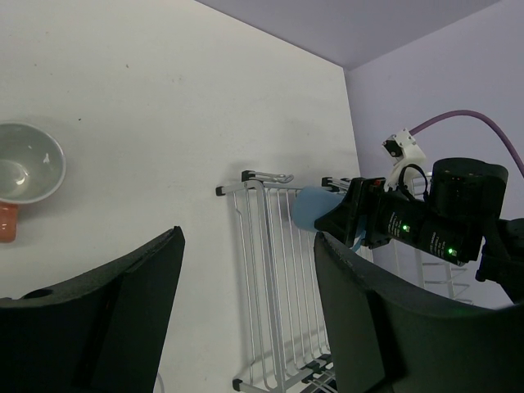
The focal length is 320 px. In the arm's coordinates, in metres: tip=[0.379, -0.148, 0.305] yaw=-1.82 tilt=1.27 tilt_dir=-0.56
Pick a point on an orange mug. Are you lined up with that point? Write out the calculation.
Orange mug: at (31, 155)
Going straight down, the gripper lands at: (69, 261)
Offset right in the image ≈ -0.058 m
Offset up in the image ≈ 0.096 m
Image right, in the arm's axes = (cos(yaw), sin(yaw)) = (cos(-1.82), sin(-1.82)) = (-0.247, -0.969)
Image up, in the arm's axes = (-sin(yaw), cos(yaw)) = (0.969, -0.247)
Move = offset right × image right + offset up × image up = -0.058 × (-0.247, -0.969) + 0.096 × (0.969, -0.247) = (0.107, 0.032) m
New position = tip + move = (0.379, -0.148) + (0.107, 0.032) = (0.486, -0.116) m
Length of the move = √(0.107² + 0.032²) = 0.112 m
Lined up (within 0.02 m)? 0.112 ≥ 0.02, so no
